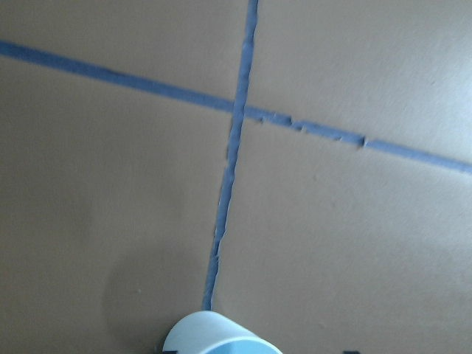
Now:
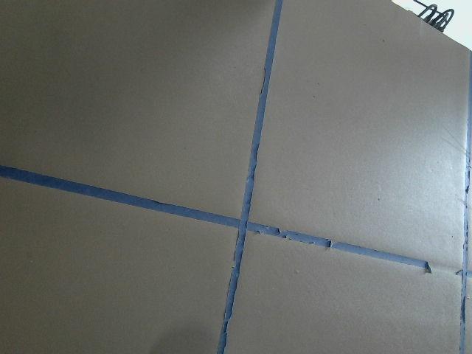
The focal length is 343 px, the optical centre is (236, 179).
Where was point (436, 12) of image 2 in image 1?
out of view
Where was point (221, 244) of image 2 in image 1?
[207, 135]
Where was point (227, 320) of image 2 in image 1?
[219, 239]
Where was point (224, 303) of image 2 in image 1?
[214, 216]
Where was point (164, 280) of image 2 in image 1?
[123, 182]
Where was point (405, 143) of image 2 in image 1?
[469, 10]
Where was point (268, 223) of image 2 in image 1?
[275, 109]
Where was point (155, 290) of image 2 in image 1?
[110, 195]
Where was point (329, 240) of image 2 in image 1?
[362, 137]
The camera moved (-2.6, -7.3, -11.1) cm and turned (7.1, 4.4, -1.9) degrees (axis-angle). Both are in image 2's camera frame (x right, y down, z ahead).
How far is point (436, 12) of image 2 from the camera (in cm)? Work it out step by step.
Same point in image 1: out of view, so can't triangulate
Depth by eye: about 66.0 cm
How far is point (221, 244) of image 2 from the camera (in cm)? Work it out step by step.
Same point in image 1: (207, 135)
Lens distortion: small
Corrected for the turn = (207, 135) rotated by (-7.1, -4.4, 1.9) degrees = (181, 176)
Disparity in y = 176 - 244 = -68 px
Pixels from centre = 176 - 179 = -3 px
Depth = (focal length * move down - pixels from centre * move ahead) / disparity = (343 * (-7.3) - (-3) * (-11.1)) / (-68) = (-2503.9 - 33.3) / (-68) = -2537.2 / (-68) = 37.3 cm
